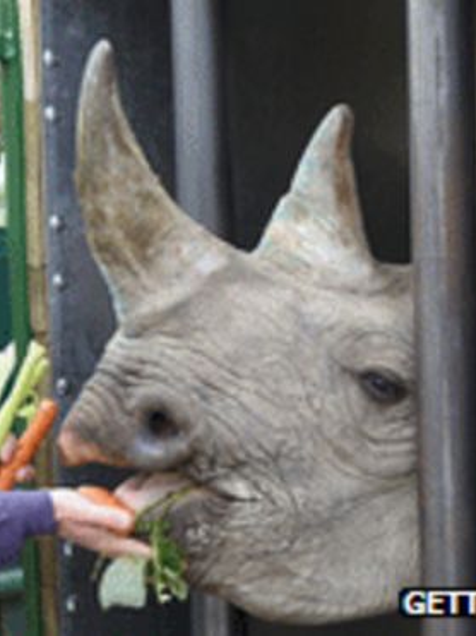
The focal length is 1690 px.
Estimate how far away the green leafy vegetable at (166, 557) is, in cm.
245.3
